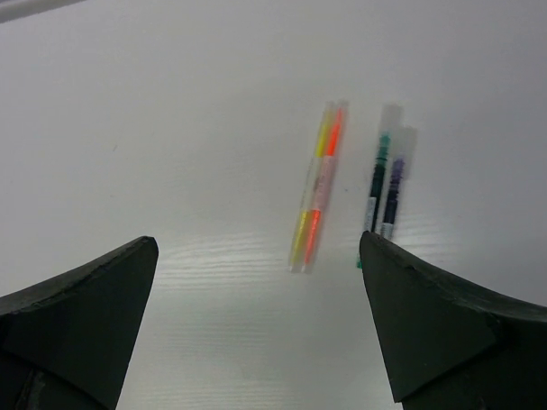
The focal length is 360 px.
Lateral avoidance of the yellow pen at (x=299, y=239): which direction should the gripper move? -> left
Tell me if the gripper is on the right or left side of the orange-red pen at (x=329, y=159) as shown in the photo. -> left
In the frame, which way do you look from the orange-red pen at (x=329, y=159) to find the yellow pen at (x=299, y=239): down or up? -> down
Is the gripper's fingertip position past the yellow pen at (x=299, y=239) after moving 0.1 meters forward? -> Yep.
